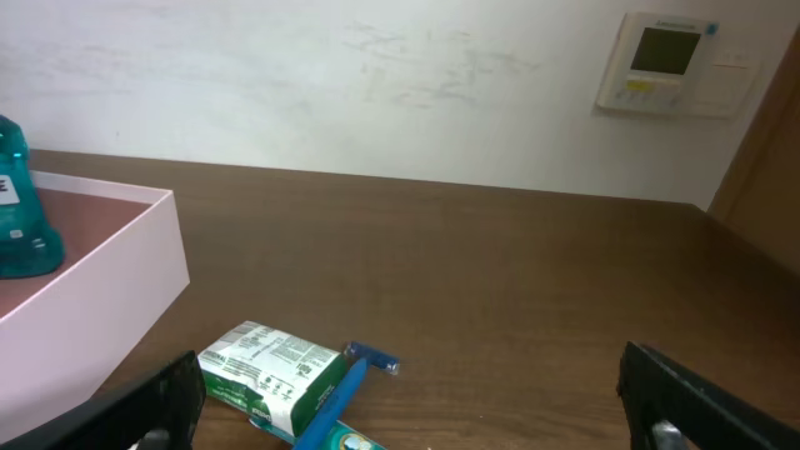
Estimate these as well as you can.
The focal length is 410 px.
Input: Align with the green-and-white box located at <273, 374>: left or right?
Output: Left.
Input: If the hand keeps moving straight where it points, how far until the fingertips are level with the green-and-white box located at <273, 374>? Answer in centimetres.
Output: 11.5 cm.
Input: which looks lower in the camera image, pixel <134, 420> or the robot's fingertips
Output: Pixel <134, 420>.
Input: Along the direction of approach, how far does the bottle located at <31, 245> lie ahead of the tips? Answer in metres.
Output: 0.225 m.
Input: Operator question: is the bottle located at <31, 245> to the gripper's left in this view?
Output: Yes.
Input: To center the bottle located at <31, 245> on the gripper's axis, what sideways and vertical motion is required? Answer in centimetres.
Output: Left 30.8 cm, down 8.6 cm.
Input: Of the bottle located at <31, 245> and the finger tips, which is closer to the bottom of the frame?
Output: The finger tips.
